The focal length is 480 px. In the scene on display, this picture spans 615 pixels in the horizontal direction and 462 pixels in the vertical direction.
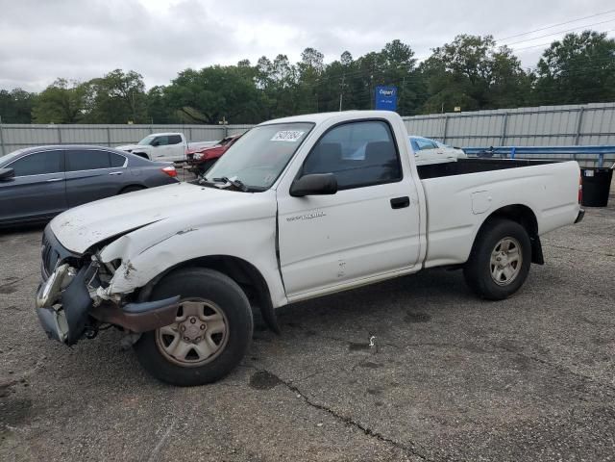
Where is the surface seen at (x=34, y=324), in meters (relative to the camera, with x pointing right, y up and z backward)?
(-2.49, -0.85, -4.39)

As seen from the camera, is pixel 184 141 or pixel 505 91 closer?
pixel 184 141

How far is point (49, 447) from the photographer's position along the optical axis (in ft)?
8.66

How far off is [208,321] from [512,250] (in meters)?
3.19

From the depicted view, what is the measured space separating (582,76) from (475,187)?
68.9 meters

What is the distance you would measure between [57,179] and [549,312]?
786 cm

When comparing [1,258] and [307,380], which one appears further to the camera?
[1,258]

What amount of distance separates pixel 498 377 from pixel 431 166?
293 centimetres

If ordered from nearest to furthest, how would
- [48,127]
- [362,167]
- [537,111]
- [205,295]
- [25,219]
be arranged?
[205,295] < [362,167] < [25,219] < [537,111] < [48,127]

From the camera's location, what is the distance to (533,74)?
219ft

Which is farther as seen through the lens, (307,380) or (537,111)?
(537,111)

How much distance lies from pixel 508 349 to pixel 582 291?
1924 millimetres

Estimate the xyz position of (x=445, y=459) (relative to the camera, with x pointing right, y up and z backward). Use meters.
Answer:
(0.71, -1.18, -2.48)

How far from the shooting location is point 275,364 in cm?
357

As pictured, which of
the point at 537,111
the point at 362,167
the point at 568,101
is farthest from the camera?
the point at 568,101

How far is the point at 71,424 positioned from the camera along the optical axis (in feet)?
9.31

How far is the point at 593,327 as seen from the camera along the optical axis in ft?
13.6

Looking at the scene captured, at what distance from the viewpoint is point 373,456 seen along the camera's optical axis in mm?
2518

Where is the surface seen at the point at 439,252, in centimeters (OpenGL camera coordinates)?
(119, -19, -434)

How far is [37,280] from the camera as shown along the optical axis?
580cm

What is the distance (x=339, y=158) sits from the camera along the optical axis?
12.7 ft

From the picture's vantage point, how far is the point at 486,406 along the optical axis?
2957 millimetres

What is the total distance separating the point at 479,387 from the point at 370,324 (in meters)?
1.25
